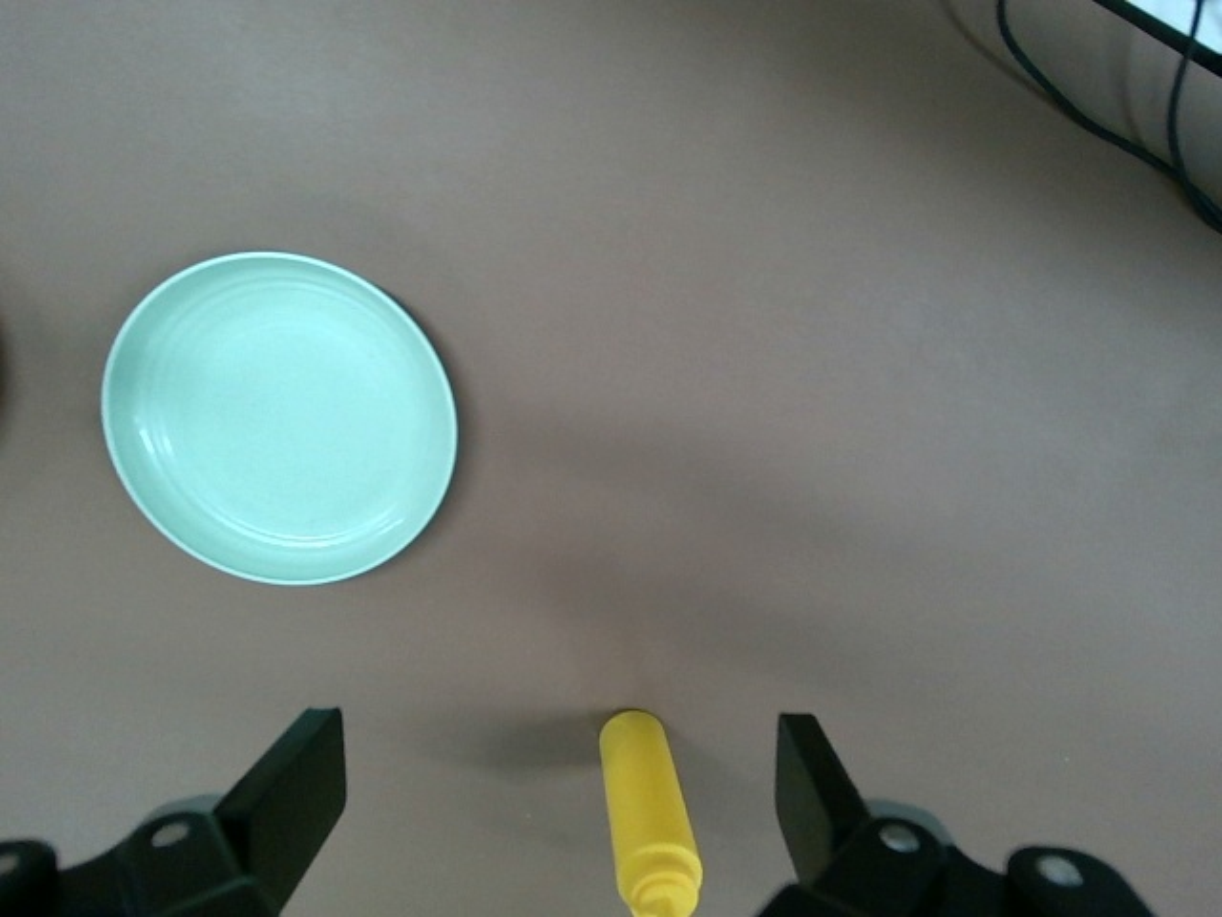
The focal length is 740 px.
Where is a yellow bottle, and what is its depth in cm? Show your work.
Position in the image: (650, 812)
Endpoints: (607, 820), (685, 809)
Span in the image = √((685 − 607)² + (820 − 809)²) = 79 px
Actual span ≈ 4.7 cm
Distance from the camera = focal length × actual span ÷ span in the image = 740 × 4.7 ÷ 79 = 44.0 cm
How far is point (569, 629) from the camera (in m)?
0.51
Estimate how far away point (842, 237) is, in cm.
46.1
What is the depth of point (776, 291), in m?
0.47
